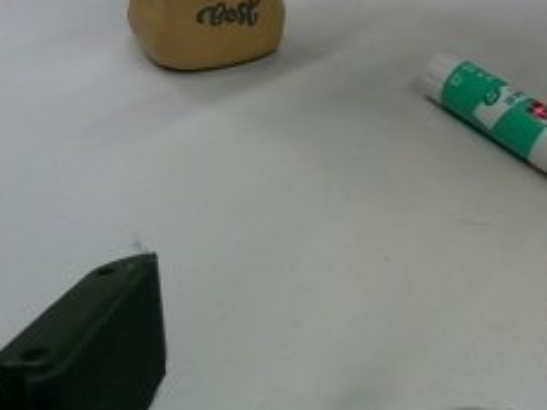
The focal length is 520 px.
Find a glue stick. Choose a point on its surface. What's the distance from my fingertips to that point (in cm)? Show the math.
Where the fingertips would meet: pixel (365, 279), depth ~ 11.4 cm
Glue stick: pixel (514, 121), depth ~ 24.4 cm
Ahead = object depth - fingertip depth = 24.4 - 11.4 = 13.0 cm
Right of the fingertips ~ 8.1 cm
Down from the fingertips ~ -6.6 cm
Straight-line distance = sqrt(ahead**2 + right**2 + down**2) = sqrt(13.0**2 + 8.1**2 + (-6.6)**2) = 16.7 cm
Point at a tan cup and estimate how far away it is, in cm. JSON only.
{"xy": [207, 13], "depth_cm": 25.5}
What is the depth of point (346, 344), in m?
0.178
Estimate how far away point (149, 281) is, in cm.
9.2
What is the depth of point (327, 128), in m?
0.260
